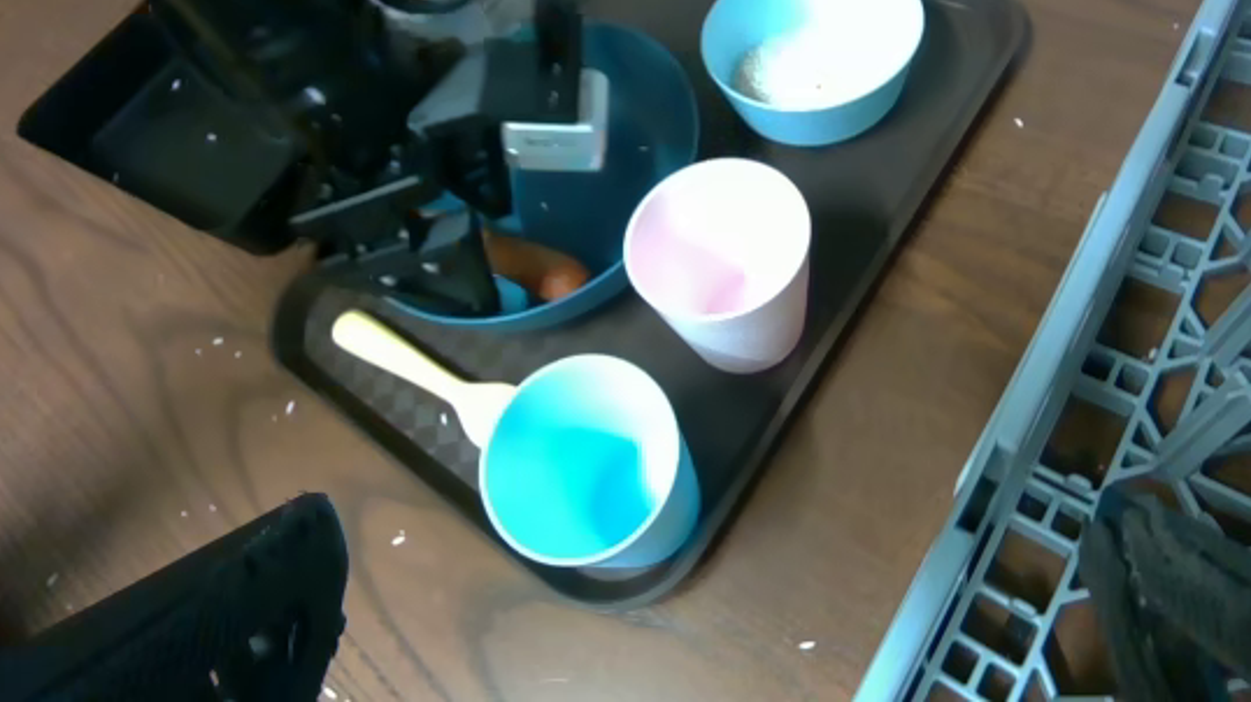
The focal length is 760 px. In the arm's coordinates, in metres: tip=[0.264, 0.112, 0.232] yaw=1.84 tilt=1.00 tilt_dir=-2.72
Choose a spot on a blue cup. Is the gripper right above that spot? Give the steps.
Blue cup: at (591, 493)
Spot straight below the gripper: (842, 685)
Gap right in the picture ≈ -0.102 m
Gap up in the picture ≈ 0.076 m
Picture right, in the arm's axes = (cos(yaw), sin(yaw)) = (cos(1.84), sin(1.84)) = (-0.266, 0.964)
Picture up, in the arm's axes = (-sin(yaw), cos(yaw)) = (-0.964, -0.266)
Move = gap right × picture right + gap up × picture up = -0.102 × (-0.266, 0.964) + 0.076 × (-0.964, -0.266) = (-0.046, -0.119) m
Target = tip + move = (0.264, 0.112) + (-0.046, -0.119) = (0.218, -0.007) m
Distance to move = √((-0.046)² + (-0.119)²) = 0.128 m
Lined up (within 0.02 m)? 0.128 ≥ 0.02, so no
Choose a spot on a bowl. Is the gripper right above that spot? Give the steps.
Bowl: at (812, 29)
Spot straight below the gripper: (842, 685)
Gap right in the picture ≈ 0.016 m, ignoring height (the point only appears left of the landing spot because of the viewpoint)
Gap up in the picture ≈ 0.343 m
Picture right, in the arm's axes = (cos(yaw), sin(yaw)) = (cos(1.84), sin(1.84)) = (-0.266, 0.964)
Picture up, in the arm's axes = (-sin(yaw), cos(yaw)) = (-0.964, -0.266)
Move = gap right × picture right + gap up × picture up = 0.016 × (-0.266, 0.964) + 0.343 × (-0.964, -0.266) = (-0.335, -0.076) m
Target = tip + move = (0.264, 0.112) + (-0.335, -0.076) = (-0.071, 0.036) m
Distance to move = √((-0.335)² + (-0.076)²) = 0.344 m
Lined up (within 0.02 m)? 0.344 ≥ 0.02, so no
